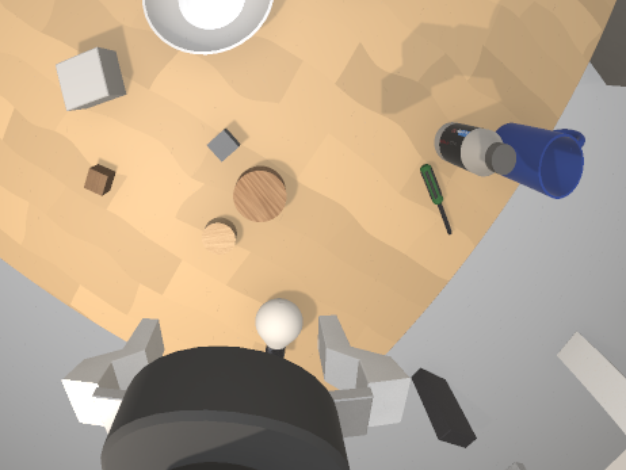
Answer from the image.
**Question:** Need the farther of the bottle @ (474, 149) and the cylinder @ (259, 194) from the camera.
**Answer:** cylinder

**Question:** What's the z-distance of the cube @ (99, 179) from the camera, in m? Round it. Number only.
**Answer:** 0.39

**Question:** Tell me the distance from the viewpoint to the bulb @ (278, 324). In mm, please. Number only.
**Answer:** 441

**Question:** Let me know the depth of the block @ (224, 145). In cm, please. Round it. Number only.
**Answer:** 39

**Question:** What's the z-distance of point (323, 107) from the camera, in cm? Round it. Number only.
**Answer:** 41

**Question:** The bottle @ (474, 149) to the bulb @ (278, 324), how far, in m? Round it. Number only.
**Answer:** 0.29

